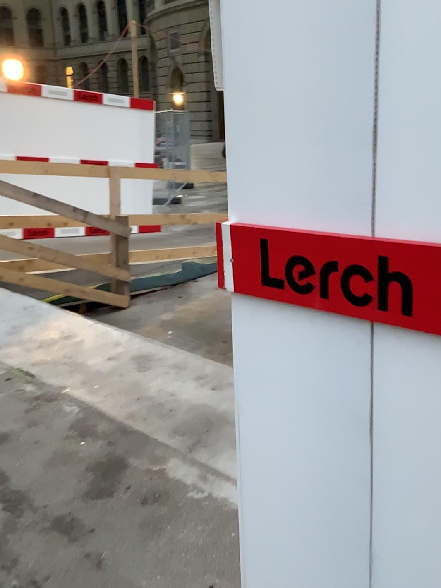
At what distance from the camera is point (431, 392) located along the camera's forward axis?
3.62 ft

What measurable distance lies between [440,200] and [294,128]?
0.32 metres

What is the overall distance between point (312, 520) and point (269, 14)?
100 centimetres

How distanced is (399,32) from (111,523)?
1.82 meters

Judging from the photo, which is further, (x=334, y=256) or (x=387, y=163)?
(x=334, y=256)

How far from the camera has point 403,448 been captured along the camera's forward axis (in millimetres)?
1181

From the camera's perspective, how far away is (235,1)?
4.04 ft

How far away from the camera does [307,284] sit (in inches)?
48.3

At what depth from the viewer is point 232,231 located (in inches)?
54.3

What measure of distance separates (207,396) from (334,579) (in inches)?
70.1

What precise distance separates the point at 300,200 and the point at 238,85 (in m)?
0.27

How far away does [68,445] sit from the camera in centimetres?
275

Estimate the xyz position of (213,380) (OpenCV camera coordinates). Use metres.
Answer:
(-0.03, 0.43, 3.30)

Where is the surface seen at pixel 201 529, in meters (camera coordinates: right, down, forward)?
(-0.06, 0.76, 2.18)

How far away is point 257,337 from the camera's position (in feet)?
4.53

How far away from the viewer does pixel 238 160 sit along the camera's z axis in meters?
1.32

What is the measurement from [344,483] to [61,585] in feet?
3.56

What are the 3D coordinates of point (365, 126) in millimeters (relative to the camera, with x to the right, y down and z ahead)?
(241, -278, 1071)

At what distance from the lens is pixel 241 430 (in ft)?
4.91
